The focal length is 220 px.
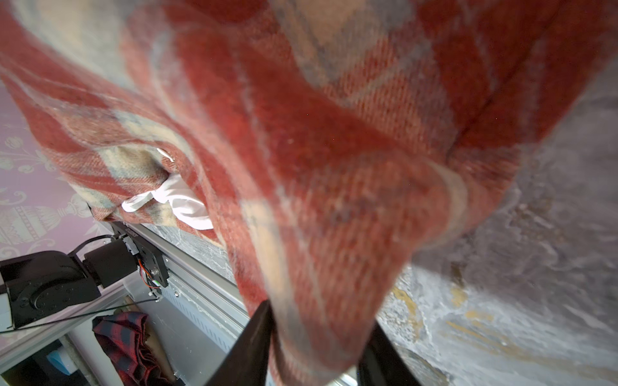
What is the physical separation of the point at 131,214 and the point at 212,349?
247 millimetres

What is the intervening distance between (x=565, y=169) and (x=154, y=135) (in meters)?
0.20

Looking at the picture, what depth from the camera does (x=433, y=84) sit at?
0.251ft

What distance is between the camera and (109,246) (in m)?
0.37

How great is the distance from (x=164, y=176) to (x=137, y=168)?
0.069ft

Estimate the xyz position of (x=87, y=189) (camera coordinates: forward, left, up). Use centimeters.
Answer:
(21.4, 21.9, 0.0)

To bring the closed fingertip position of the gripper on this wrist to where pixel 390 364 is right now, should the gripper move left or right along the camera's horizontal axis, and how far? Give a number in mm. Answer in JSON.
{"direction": "right", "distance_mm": 23}

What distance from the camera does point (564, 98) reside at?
0.06 m

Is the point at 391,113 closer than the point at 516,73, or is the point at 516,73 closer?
the point at 516,73

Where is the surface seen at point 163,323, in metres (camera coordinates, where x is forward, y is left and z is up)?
(0.513, 0.343, -0.296)

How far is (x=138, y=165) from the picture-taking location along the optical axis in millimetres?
190

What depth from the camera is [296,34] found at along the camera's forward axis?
8.9cm

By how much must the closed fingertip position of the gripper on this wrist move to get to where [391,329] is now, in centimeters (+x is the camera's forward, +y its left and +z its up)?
(3.7, -5.0, -2.9)

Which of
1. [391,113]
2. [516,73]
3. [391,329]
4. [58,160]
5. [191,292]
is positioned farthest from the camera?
[191,292]

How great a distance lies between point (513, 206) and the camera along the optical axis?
0.08 metres

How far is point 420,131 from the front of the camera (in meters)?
0.08

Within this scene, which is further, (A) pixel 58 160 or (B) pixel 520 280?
(A) pixel 58 160

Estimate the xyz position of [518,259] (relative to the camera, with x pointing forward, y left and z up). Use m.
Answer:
(0.086, -0.083, -0.026)

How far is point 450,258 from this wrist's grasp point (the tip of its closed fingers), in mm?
68

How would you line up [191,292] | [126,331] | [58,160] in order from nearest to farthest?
[58,160] < [191,292] < [126,331]

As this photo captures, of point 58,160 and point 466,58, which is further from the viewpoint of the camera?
point 58,160

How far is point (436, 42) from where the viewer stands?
0.234 ft

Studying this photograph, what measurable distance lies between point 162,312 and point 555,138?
640mm

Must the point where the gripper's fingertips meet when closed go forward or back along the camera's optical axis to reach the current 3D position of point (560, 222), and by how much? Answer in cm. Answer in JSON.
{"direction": "back", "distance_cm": 2.0}

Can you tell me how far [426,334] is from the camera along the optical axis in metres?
0.12

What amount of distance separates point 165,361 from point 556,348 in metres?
0.86
